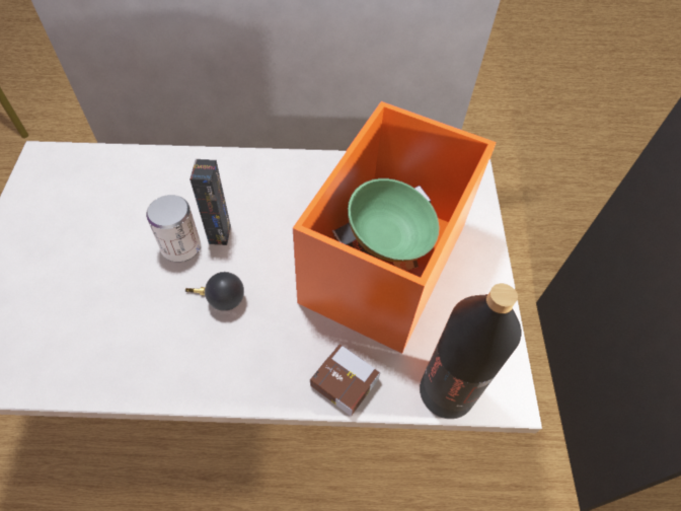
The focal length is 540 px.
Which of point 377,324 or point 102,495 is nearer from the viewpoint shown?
point 377,324

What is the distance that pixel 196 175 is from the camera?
85.2 centimetres

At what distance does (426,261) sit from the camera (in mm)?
992

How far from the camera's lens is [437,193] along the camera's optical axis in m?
1.00

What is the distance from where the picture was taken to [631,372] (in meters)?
1.17

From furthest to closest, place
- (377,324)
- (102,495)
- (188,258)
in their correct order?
(102,495) → (188,258) → (377,324)

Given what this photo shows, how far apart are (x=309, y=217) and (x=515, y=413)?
1.446 ft

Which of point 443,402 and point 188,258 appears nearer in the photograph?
point 443,402

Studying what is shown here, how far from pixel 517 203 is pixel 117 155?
1.36m

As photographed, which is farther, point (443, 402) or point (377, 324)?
point (377, 324)

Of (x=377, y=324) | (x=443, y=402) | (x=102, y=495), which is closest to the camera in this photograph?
(x=443, y=402)

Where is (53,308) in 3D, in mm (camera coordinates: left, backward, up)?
(496, -912, -91)

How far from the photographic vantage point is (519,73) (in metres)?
2.33

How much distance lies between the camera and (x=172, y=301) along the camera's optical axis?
0.93 m

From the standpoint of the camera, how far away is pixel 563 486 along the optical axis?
1406mm

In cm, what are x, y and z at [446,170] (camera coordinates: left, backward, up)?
(-18.4, -94.4, 14.8)

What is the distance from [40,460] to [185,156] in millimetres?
915

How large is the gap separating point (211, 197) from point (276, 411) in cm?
36.0

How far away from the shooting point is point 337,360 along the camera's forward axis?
0.85m

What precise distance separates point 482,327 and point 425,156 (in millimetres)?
408

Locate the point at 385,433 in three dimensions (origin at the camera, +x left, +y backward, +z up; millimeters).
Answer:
(-121, -1461, -481)

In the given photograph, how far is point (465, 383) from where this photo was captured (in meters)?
0.71

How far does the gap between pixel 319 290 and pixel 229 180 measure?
1.190 feet
